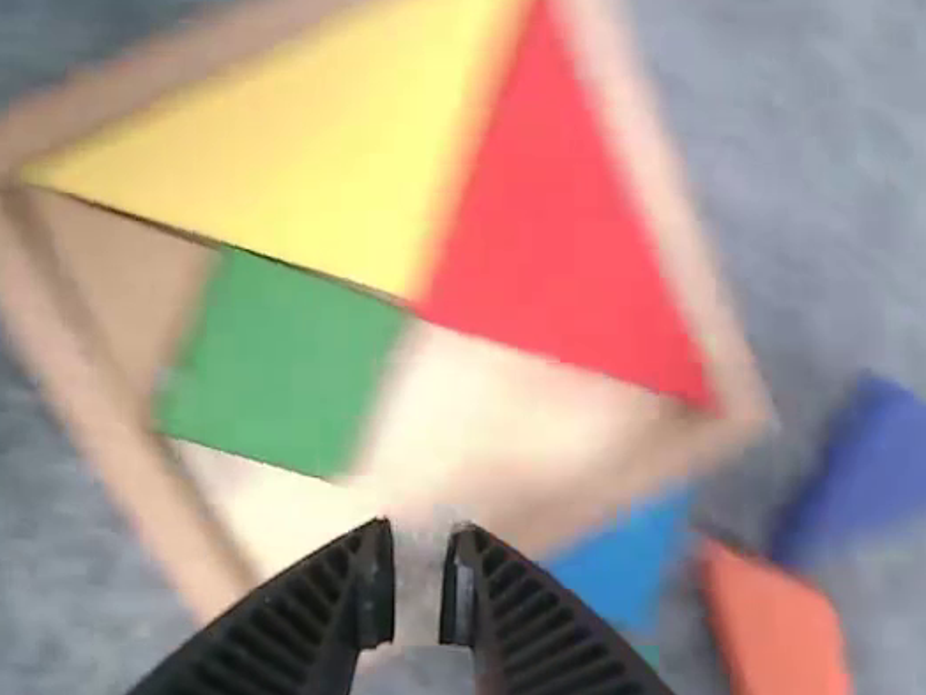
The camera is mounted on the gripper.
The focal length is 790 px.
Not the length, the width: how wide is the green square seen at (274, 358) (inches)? Looks like 1.4 inches.
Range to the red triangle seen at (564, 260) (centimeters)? Somewhere near 15.5 centimeters.
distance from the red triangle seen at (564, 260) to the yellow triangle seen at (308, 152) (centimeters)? Approximately 5.2 centimeters.
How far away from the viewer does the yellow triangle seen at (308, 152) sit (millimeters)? The depth is 142 millimeters.
